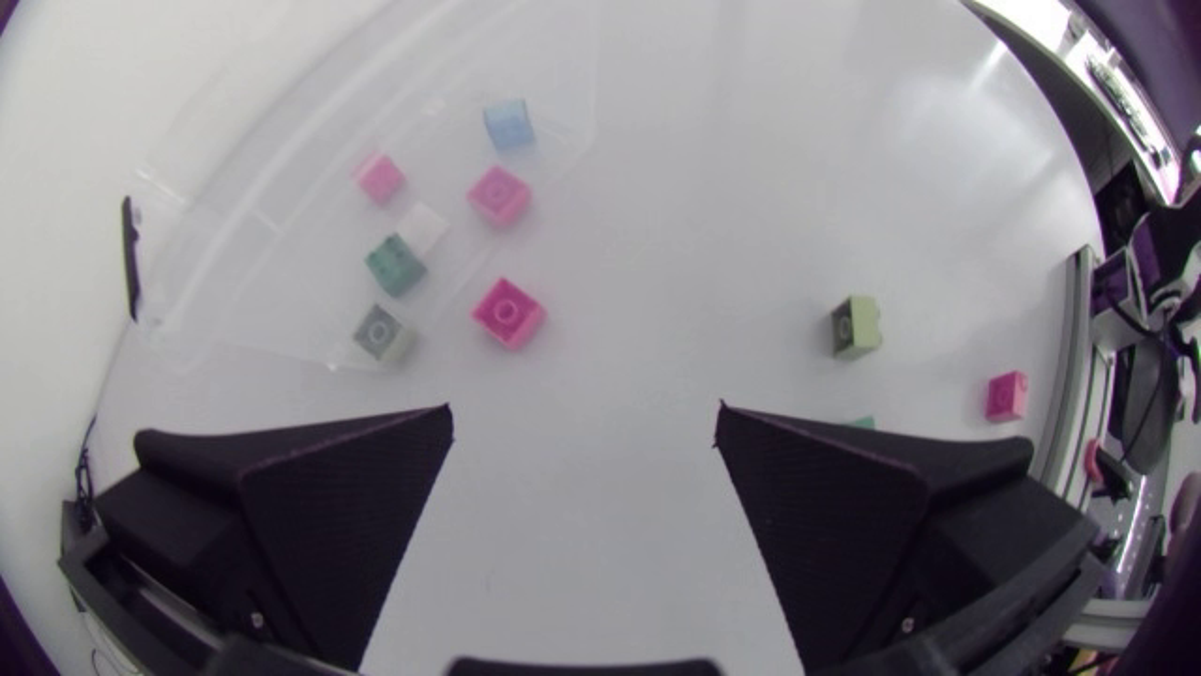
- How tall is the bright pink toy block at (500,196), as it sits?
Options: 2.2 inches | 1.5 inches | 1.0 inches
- 1.0 inches
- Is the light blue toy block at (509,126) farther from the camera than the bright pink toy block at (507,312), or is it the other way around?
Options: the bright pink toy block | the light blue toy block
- the light blue toy block
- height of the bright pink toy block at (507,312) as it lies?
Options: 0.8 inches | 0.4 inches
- 0.8 inches
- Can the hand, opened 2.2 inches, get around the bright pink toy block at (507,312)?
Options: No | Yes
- Yes
